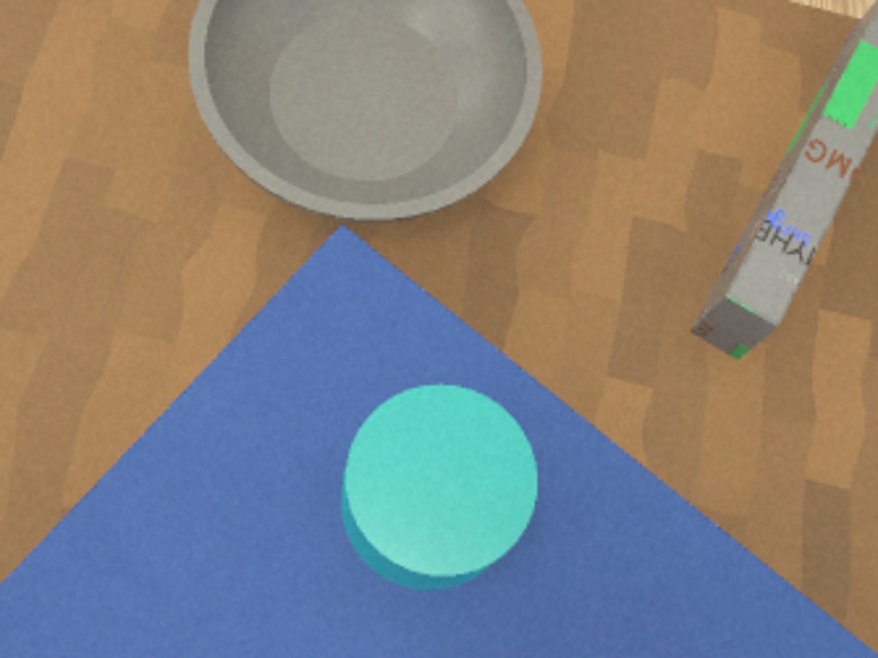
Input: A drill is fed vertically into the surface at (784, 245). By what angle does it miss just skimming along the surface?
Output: approx. 90°
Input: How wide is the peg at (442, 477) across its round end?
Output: approx. 4 cm
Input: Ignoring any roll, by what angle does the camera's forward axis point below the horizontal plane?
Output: approx. 71°
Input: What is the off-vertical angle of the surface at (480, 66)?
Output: approx. 49°
